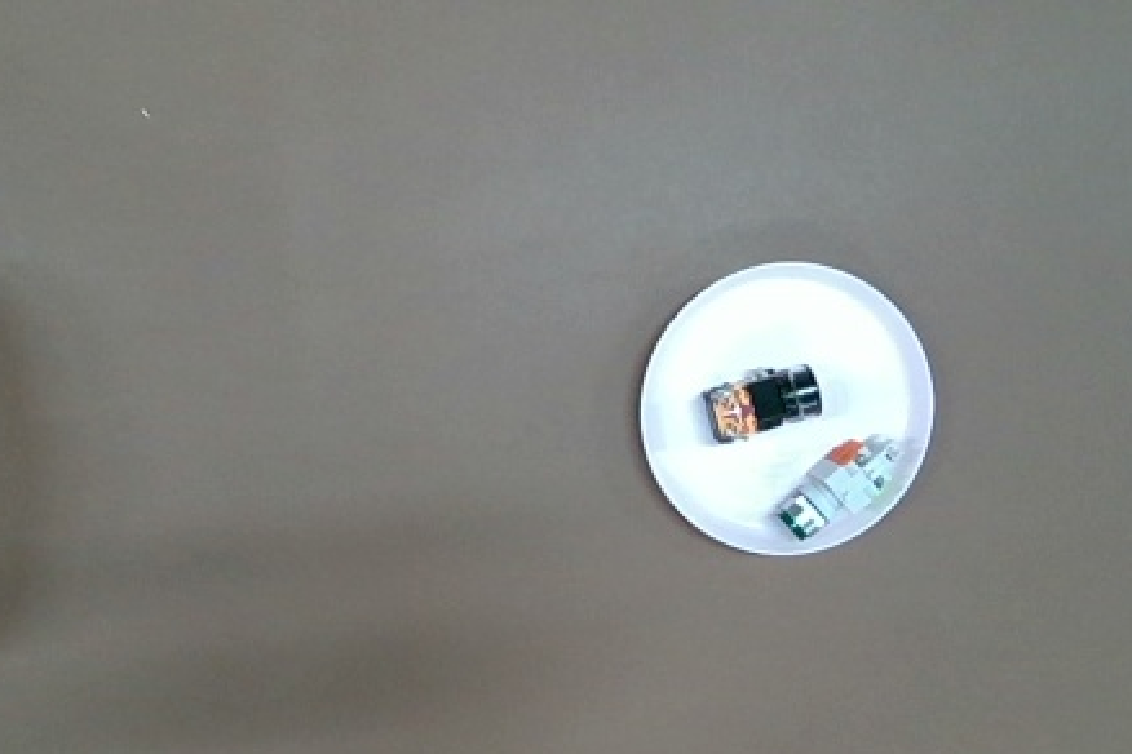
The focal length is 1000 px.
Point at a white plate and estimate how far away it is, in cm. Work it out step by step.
Pixel: (779, 313)
Endpoints: (642, 409), (934, 409)
Size in the image = 934 - 642 = 292 px
Real size: about 18.4 cm
Distance = focal length * real size / size in the image = 1000 * 18.4 / 292 = 63.0 cm
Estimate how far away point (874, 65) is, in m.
0.62
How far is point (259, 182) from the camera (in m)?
0.63
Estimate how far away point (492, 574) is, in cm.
65.9
